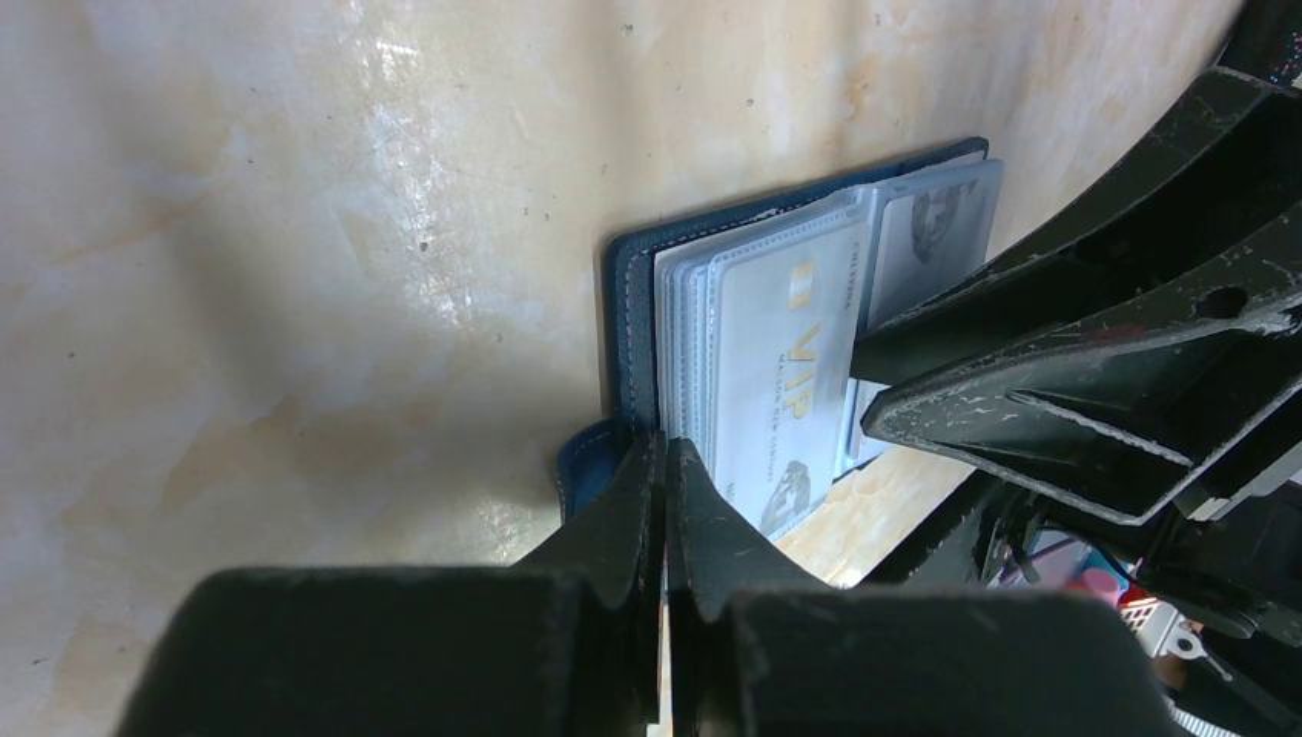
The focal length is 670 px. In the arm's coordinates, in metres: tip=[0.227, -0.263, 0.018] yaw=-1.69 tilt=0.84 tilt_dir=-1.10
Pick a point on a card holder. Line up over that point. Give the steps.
Card holder: at (590, 453)
Going straight down, the gripper lands at: (637, 440)
Gap right in the picture ~ -0.016 m
Gap up in the picture ~ 0.005 m
Picture right, in the arm's axes = (cos(yaw), sin(yaw)) = (cos(-1.69), sin(-1.69)) = (-0.119, -0.993)
Picture up, in the arm's axes = (-sin(yaw), cos(yaw)) = (0.993, -0.119)
Move = gap right * picture right + gap up * picture up = -0.016 * (-0.119, -0.993) + 0.005 * (0.993, -0.119) = (0.007, 0.015) m
Target = tip + move = (0.227, -0.263) + (0.007, 0.015) = (0.234, -0.248) m
Length of the move = sqrt(0.007**2 + 0.015**2) = 0.017 m
Already lined up (within 0.02 m)? 0.017 < 0.02, so yes
